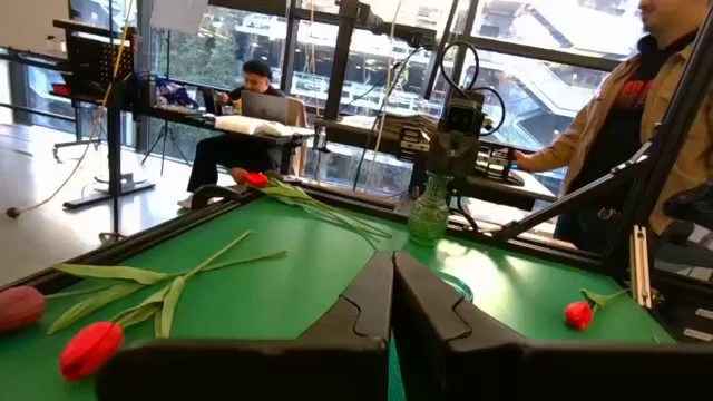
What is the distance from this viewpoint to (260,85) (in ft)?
7.60

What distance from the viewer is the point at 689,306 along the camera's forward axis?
67.7 cm

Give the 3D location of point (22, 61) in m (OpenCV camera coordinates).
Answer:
(-3.084, -1.302, 3.273)

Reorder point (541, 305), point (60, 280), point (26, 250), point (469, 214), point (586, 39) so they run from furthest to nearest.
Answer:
point (586, 39) > point (26, 250) > point (469, 214) > point (541, 305) > point (60, 280)

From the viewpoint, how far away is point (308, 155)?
8.326 feet

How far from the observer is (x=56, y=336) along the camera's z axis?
30.5 cm

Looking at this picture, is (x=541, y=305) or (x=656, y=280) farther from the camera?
(x=656, y=280)

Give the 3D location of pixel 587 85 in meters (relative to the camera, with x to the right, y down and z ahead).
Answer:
(1.999, -1.044, 3.138)

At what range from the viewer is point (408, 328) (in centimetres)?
8.2

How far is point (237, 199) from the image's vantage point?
67.4 cm

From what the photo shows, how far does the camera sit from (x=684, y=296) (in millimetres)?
678

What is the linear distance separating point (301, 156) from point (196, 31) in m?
1.66

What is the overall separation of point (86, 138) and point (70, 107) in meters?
0.33

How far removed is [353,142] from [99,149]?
3375 mm

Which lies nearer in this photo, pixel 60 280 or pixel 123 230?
pixel 60 280

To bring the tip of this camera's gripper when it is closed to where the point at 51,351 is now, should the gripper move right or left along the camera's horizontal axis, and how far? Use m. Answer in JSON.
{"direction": "left", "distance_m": 0.260}

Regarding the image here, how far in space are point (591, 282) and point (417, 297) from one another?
707mm

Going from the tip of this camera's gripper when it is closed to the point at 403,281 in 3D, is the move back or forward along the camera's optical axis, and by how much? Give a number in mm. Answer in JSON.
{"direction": "back", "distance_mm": 25}

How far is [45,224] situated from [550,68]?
154.75 inches

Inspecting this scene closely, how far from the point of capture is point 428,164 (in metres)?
0.57

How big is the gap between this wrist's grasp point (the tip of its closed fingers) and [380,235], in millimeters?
562

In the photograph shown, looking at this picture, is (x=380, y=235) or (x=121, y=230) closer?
(x=380, y=235)

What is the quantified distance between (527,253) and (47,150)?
4136mm

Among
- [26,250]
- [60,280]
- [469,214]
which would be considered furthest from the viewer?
[26,250]

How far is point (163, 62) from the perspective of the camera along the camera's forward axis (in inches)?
133.50

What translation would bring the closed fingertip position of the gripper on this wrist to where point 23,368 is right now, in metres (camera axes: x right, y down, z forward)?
(-0.265, 0.105, 0.162)

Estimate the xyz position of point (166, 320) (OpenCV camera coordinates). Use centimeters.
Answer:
(-18.2, 10.9, 33.6)
